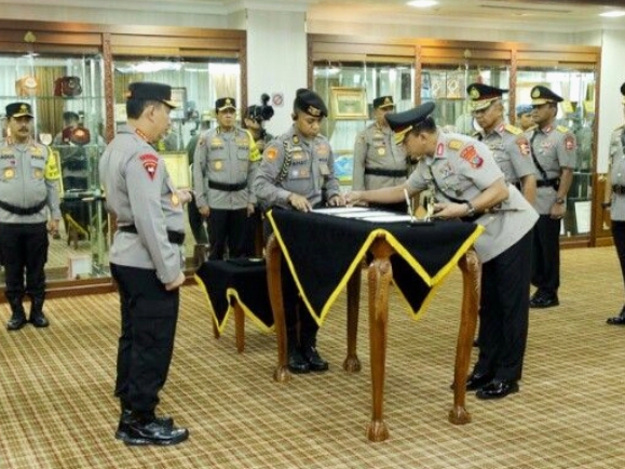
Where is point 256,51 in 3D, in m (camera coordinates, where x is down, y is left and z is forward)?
(-1.72, 0.53, 7.77)

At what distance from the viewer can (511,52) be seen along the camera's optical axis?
9142mm

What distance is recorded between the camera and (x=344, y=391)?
14.4 ft

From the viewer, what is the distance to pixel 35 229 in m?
5.98

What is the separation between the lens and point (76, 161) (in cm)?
740

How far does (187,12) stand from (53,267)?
9.15ft

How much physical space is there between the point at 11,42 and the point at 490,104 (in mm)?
4131

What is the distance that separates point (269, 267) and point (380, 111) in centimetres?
306

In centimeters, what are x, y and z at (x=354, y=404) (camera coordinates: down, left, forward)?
(86, -21, 419)

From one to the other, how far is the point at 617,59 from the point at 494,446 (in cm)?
757

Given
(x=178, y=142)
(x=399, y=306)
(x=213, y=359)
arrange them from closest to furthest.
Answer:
(x=213, y=359) → (x=399, y=306) → (x=178, y=142)

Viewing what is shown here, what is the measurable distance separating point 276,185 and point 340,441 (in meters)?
1.74

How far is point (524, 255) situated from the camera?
4.14 m

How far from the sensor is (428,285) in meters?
3.92

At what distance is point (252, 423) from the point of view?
395 centimetres

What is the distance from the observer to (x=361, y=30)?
9126 millimetres

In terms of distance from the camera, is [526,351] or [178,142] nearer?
[526,351]

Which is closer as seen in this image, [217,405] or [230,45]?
[217,405]

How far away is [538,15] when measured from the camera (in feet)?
31.0

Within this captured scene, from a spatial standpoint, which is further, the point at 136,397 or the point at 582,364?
the point at 582,364

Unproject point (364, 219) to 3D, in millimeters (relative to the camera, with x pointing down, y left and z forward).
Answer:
(-66, -234, 3728)

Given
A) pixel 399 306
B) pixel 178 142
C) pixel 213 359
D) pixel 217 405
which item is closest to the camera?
pixel 217 405

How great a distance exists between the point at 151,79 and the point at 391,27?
302 cm
